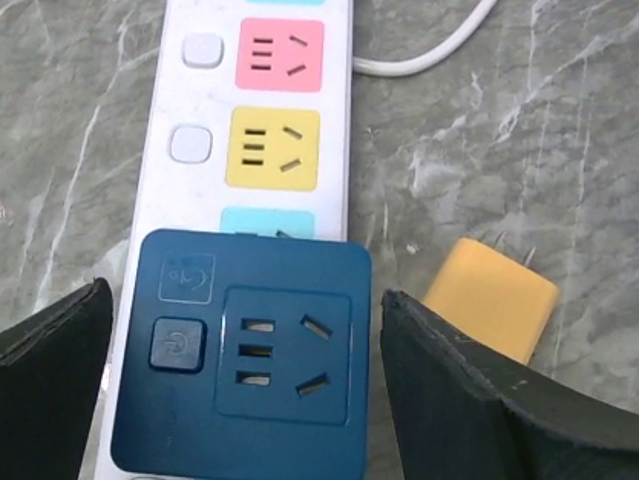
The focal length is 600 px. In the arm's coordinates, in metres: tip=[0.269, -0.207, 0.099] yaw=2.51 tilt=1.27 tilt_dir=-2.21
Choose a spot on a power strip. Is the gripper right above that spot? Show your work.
Power strip: pixel (249, 121)
Where the gripper would land: (245, 300)
Offset right in the image ≈ -0.001 m
Offset up in the image ≈ 0.085 m
Image right, in the arm's axes = (cos(yaw), sin(yaw)) = (cos(2.51), sin(2.51)) = (-0.807, 0.590)
Image up, in the arm's axes = (-sin(yaw), cos(yaw)) = (-0.590, -0.807)
Move = offset right · image right + offset up · image up = -0.001 · (-0.807, 0.590) + 0.085 · (-0.590, -0.807) = (-0.049, -0.069) m
Target = tip + move = (0.269, -0.207) + (-0.049, -0.069) = (0.220, -0.276) m
Distance to move = √((-0.049)² + (-0.069)²) = 0.085 m
Lined up (within 0.02 m)? 0.085 ≥ 0.02, so no
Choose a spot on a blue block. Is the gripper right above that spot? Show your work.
Blue block: pixel (268, 410)
Where the gripper would land: (245, 300)
Offset right in the image ≈ 0.006 m
Offset up in the image ≈ -0.027 m
Image right, in the arm's axes = (cos(yaw), sin(yaw)) = (cos(2.51), sin(2.51)) = (-0.807, 0.590)
Image up, in the arm's axes = (-sin(yaw), cos(yaw)) = (-0.590, -0.807)
Move = offset right · image right + offset up · image up = 0.006 · (-0.807, 0.590) + (-0.027) · (-0.590, -0.807) = (0.011, 0.025) m
Target = tip + move = (0.269, -0.207) + (0.011, 0.025) = (0.280, -0.182) m
Distance to move = √(0.011² + 0.025²) = 0.027 m
Lined up (within 0.02 m)? 0.027 ≥ 0.02, so no
